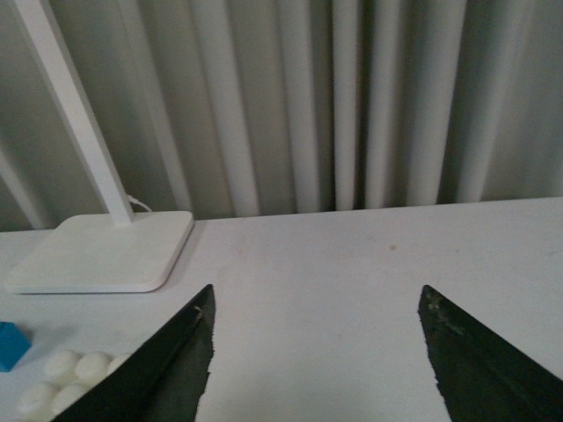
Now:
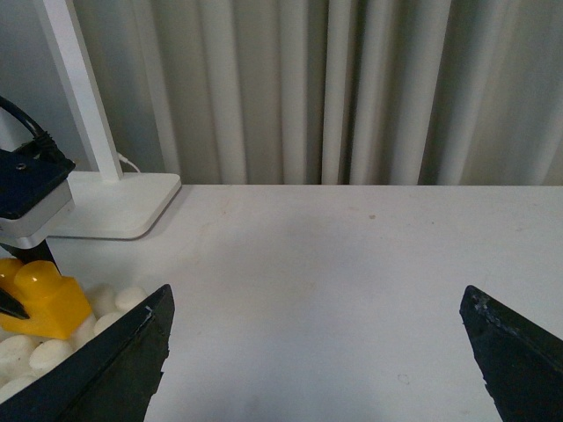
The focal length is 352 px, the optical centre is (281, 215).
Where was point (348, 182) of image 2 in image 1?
[364, 204]
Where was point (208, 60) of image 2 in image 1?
[211, 95]
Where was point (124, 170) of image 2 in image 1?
[135, 211]
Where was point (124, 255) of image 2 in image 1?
[143, 310]
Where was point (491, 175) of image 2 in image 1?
[512, 187]
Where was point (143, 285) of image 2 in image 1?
hidden
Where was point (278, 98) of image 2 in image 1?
[286, 127]
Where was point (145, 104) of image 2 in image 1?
[151, 142]
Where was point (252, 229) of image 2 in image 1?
[271, 271]
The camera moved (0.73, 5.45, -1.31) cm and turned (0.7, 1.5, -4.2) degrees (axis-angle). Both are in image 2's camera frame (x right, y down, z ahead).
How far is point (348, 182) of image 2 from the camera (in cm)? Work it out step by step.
Match in image 1: (364, 204)
Lens distortion: small
Without the rotation = (364, 204) rotated by (-0.7, -1.5, 4.2) degrees = (355, 214)
Parallax in y = 214 - 182 = 32 px
Pixels from centre = 214 - 215 = -1 px
Depth = (focal length × move down - pixels from centre × move ahead) / parallax = (352 × 5.45 - (-1) × (-1.31)) / 32 = (1918.4 - 1.31) / 32 = 1917.09 / 32 = 59.9 cm
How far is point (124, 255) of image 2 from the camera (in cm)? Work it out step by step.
Match in image 1: (143, 310)
Lens distortion: small
Without the rotation = (143, 310) rotated by (-0.7, -1.5, 4.2) degrees = (125, 305)
Parallax in y = 305 - 255 = 50 px
Pixels from centre = 305 - 215 = 90 px
Depth = (focal length × move down - pixels from centre × move ahead) / parallax = (352 × 5.45 - 90 × (-1.31)) / 50 = (1918.4 - (-117.9)) / 50 = 2036.3 / 50 = 40.7 cm
